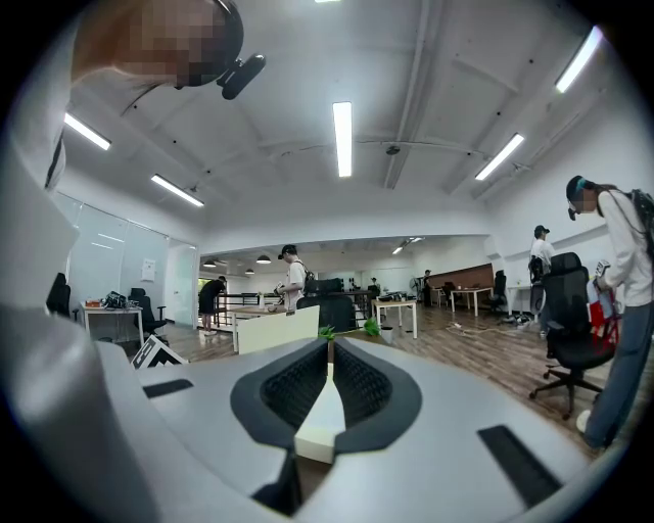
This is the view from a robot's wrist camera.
Tell me how far into the scene point (x=370, y=149) sits, measured from the camera.
Options: 430 centimeters | 254 centimeters

254 centimeters

Estimate the distance from the camera to point (x=276, y=201).
Options: 177 centimeters | 367 centimeters | 41 centimeters | 86 centimeters

367 centimeters

Which has the larger distance to the camera, point (x=212, y=141) or point (x=369, y=197)?
Options: point (x=369, y=197) | point (x=212, y=141)

point (x=369, y=197)

